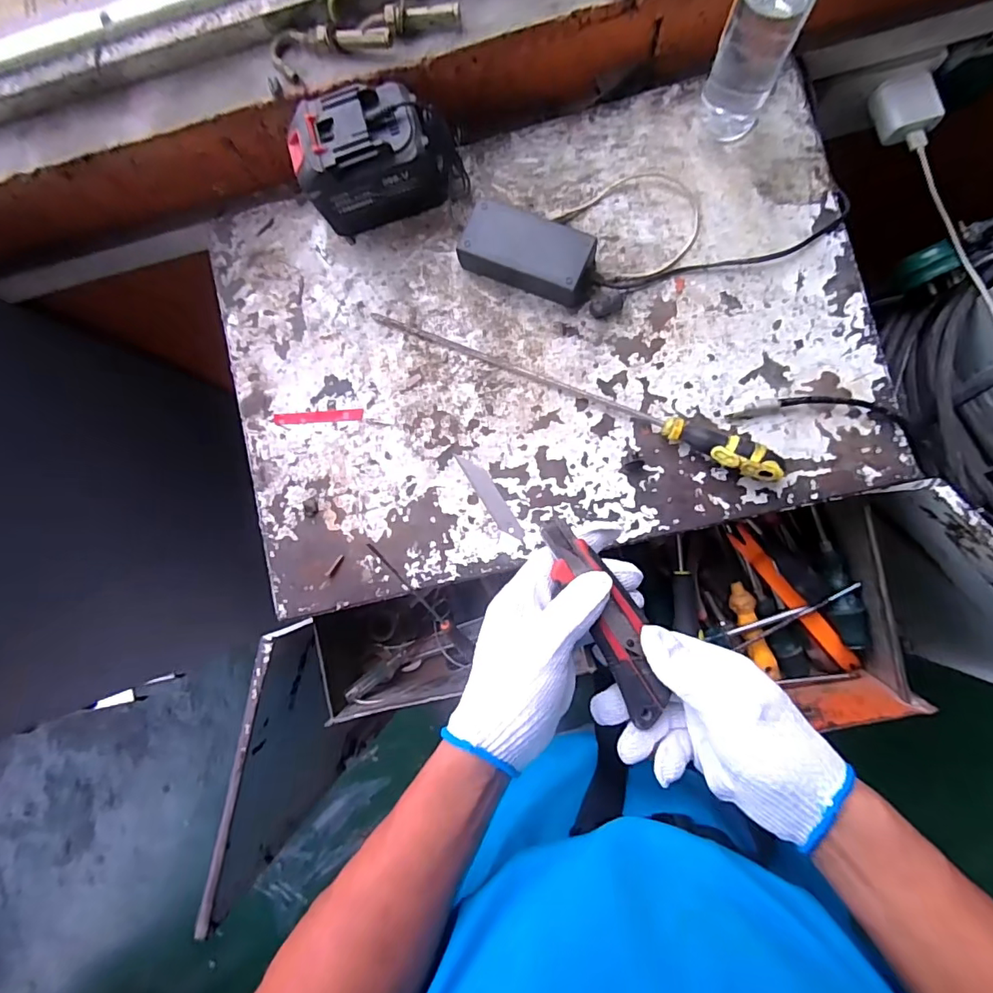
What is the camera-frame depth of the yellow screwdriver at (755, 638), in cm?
55.4
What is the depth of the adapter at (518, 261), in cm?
46.3
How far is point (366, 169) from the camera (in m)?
0.424
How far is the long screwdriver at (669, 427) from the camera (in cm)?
45.7
